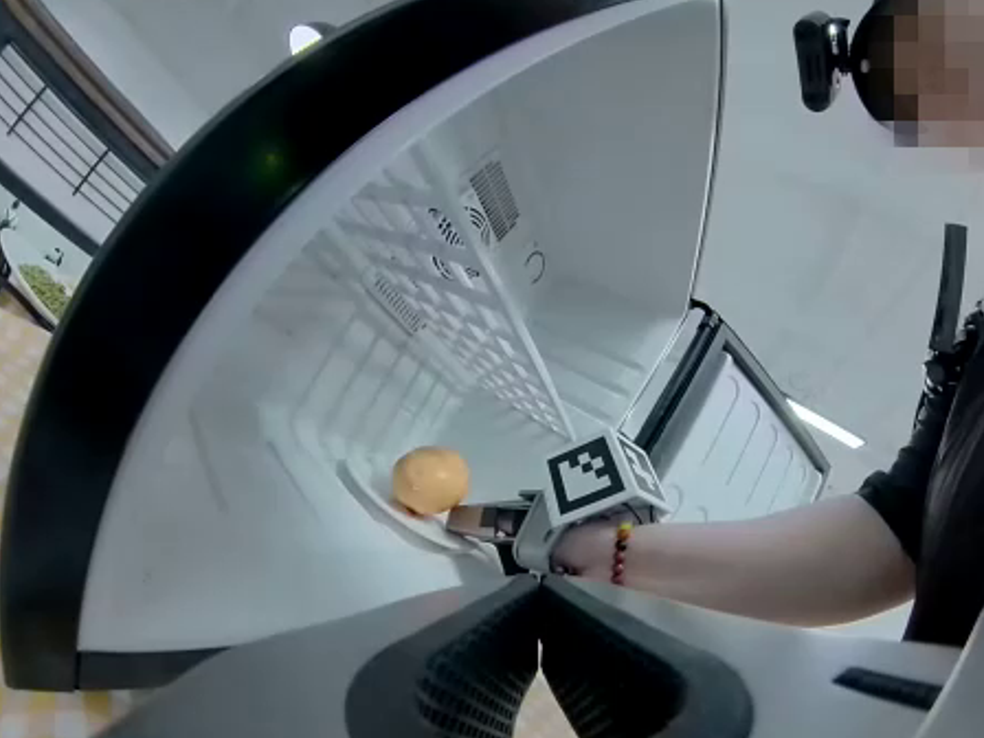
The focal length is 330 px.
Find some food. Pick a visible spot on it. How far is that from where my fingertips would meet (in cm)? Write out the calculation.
Where the fingertips would meet: pixel (557, 562), depth ~ 11.0 cm
Food: pixel (429, 477), depth ~ 28.4 cm
Forward = object depth - fingertip depth = 28.4 - 11.0 = 17.4 cm
Right of the fingertips ~ -10.1 cm
Down from the fingertips ~ 0.7 cm
Total distance = sqrt(forward**2 + right**2 + down**2) = sqrt(17.4**2 + (-10.1)**2 + 0.7**2) = 20.1 cm
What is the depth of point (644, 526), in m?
0.231
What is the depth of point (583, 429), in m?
0.402
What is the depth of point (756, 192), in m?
2.082
